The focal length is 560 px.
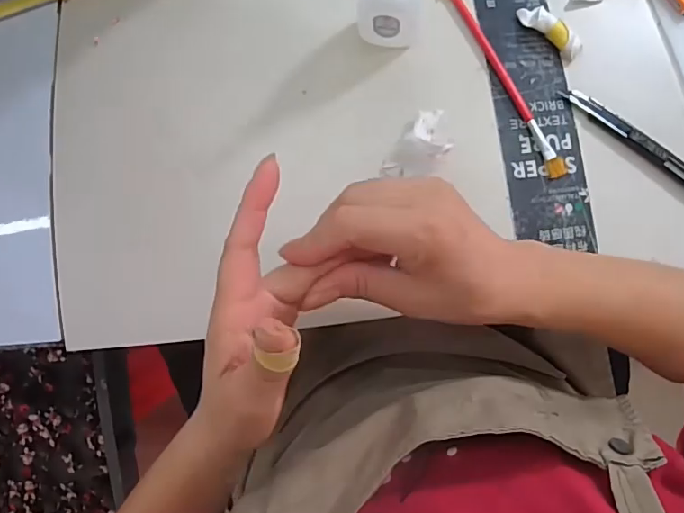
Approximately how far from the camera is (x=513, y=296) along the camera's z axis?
278mm

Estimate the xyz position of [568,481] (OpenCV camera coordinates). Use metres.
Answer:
(0.107, 0.111, 0.237)

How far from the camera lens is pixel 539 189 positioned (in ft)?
1.212

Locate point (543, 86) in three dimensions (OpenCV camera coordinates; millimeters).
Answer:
(146, -124, 373)

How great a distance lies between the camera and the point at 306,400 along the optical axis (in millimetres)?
460

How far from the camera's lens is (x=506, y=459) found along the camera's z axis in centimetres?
25.9

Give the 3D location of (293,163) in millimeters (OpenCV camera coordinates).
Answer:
(-34, -64, 382)

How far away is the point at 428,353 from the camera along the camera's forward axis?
485 mm

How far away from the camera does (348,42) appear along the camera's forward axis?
38.6cm

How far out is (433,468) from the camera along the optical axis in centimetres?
27.0

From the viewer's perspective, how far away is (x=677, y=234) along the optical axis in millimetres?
359

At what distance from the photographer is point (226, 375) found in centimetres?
25.5

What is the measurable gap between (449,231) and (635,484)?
154 mm
